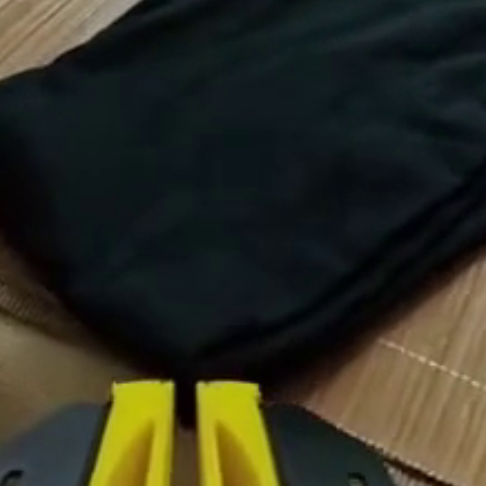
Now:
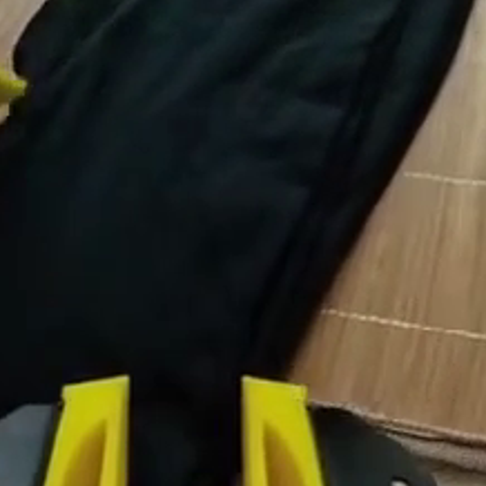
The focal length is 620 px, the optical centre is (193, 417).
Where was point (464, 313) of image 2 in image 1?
out of view
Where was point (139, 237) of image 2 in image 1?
[369, 272]
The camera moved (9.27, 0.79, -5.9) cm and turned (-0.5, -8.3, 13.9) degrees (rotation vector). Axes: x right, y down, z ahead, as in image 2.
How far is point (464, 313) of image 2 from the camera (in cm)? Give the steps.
Same point in image 1: out of view, so can't triangulate
Depth ≈ 20.2 cm
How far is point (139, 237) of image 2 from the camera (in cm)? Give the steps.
Same point in image 1: (369, 272)
Lens distortion: too large to triangulate
Depth ≈ 24.2 cm
